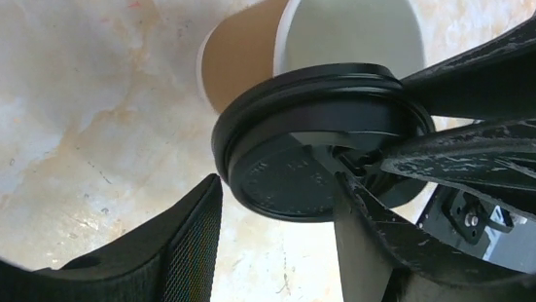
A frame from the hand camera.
finger-to-cup at (338,20) gap = 3.2 inches.
